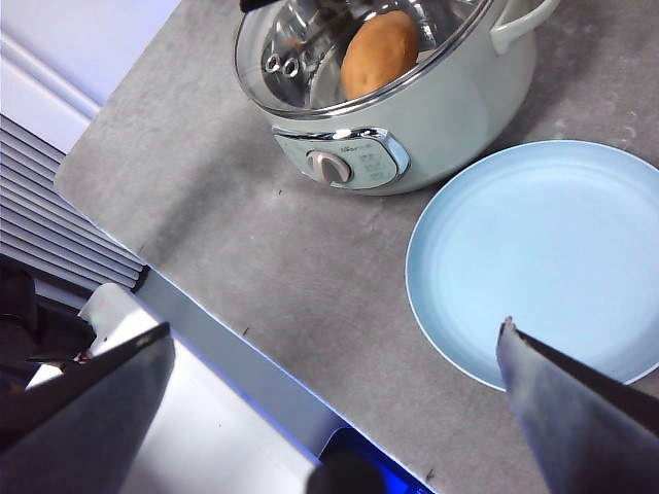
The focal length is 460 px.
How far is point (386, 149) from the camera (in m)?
0.36
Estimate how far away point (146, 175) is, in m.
0.66
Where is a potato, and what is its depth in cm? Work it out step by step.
Position in the image: (383, 50)
Edges: (341, 69), (416, 32)
Apparent size = sqrt((416 - 341)**2 + (69 - 32)**2) = 84 px
Real size ~ 7.3 cm
Distance from the camera = focal length * real size / apparent size = 460 * 7.3 / 84 = 40.0 cm
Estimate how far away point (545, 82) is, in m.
0.43
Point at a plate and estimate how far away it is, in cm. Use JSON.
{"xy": [541, 236], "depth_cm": 36.5}
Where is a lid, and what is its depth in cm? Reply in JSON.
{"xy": [291, 41], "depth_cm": 46.4}
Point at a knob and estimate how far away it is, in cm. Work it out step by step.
Position in the image: (327, 167)
Edges: (308, 161), (350, 175)
Apparent size = sqrt((350 - 308)**2 + (175 - 161)**2) = 44 px
Real size ~ 3.8 cm
Distance from the camera = focal length * real size / apparent size = 460 * 3.8 / 44 = 39.7 cm
